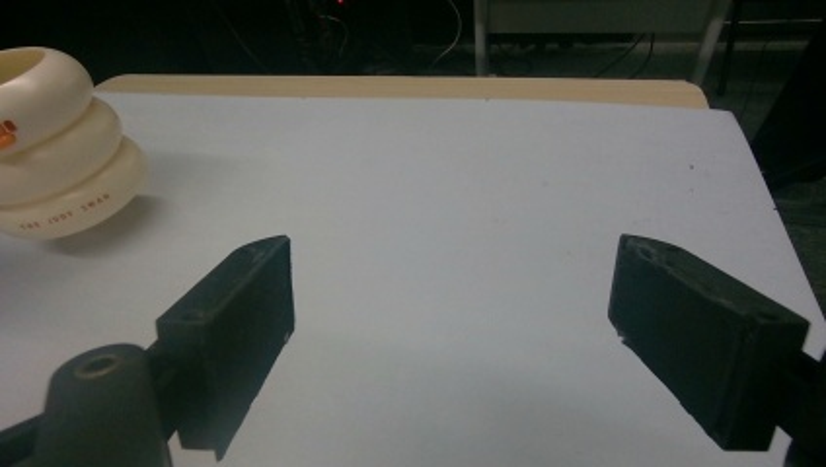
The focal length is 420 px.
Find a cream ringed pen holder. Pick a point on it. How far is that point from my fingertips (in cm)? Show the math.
Where the fingertips would meet: at (445, 265), depth: about 11.2 cm
Cream ringed pen holder: at (73, 168), depth: about 25.6 cm
Forward = object depth - fingertip depth = 25.6 - 11.2 = 14.4 cm
Right of the fingertips: about -21.6 cm
Down from the fingertips: about -4.8 cm
Distance = sqrt(forward^2 + right^2 + down^2) = sqrt(14.4^2 + (-21.6)^2 + (-4.8)^2) = 26.4 cm
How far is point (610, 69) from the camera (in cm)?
170.1
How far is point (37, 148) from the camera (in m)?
0.247
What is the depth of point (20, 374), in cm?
23.8
